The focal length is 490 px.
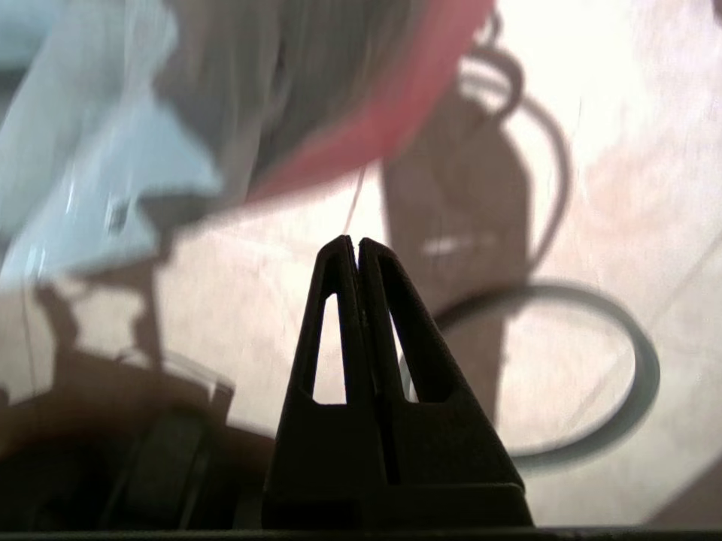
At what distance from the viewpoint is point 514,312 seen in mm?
447

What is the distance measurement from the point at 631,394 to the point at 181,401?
463 mm

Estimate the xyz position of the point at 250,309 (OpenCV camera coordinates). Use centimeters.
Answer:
(-10.7, 3.7, 45.3)

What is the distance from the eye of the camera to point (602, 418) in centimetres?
51.0

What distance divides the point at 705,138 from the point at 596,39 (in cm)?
11.3

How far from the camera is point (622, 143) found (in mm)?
369

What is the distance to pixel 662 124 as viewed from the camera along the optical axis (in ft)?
1.19

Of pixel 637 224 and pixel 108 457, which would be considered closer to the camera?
pixel 637 224

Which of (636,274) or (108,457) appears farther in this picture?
(108,457)

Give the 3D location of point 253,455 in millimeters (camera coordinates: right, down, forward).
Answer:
(-128, 218, 556)

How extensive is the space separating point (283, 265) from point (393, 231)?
0.10 meters

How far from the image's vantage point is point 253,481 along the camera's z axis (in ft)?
1.91

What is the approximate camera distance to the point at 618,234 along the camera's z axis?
0.41 m

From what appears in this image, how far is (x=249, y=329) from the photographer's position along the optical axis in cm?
46.4

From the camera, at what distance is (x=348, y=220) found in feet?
1.33

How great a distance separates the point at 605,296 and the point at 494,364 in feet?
0.38
